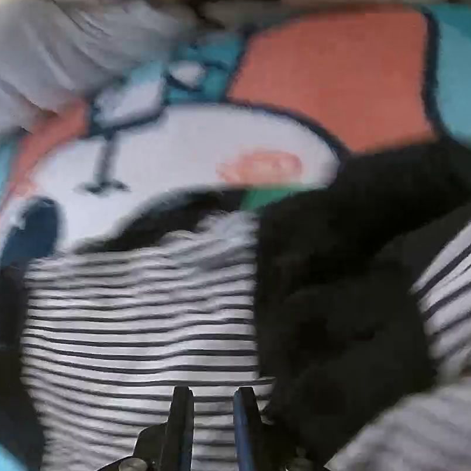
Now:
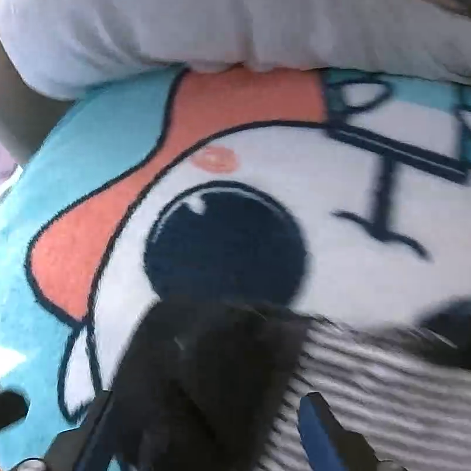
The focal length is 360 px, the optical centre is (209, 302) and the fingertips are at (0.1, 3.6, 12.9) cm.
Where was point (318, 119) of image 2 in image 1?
[77, 131]
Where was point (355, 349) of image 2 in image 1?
[52, 265]
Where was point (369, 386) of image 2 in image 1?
[64, 285]
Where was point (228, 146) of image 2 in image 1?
[31, 175]
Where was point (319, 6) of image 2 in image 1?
[46, 57]
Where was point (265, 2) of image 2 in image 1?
[15, 70]
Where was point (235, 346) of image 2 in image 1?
out of view
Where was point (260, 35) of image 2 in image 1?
[26, 94]
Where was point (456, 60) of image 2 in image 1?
[151, 33]
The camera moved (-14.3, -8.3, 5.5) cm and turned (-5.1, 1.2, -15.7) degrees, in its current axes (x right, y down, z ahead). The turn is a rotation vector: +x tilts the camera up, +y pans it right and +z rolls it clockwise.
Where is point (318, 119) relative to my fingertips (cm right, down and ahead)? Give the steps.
Match in image 1: (77, 131)
Lens distortion: too large to triangulate
Depth by eye ≈ 20.4 cm
Right of the camera ≈ 7.1 cm
Down from the camera ≈ -11.9 cm
Offset = (right, down, depth) − fingertips = (7.1, -11.9, 20.4) − (0.1, 3.6, 12.9) = (7.0, -15.5, 7.5) cm
Between the fingers? no
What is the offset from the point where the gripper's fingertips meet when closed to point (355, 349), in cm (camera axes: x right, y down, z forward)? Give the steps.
Match in image 1: (52, 265)
Lens distortion: too large to triangulate
Depth by eye ≈ 14.3 cm
Right of the camera ≈ 6.2 cm
Down from the camera ≈ 2.0 cm
Offset = (right, down, depth) − fingertips = (6.2, 2.0, 14.3) − (0.1, 3.6, 12.9) = (6.1, -1.6, 1.4) cm
Between the fingers? no
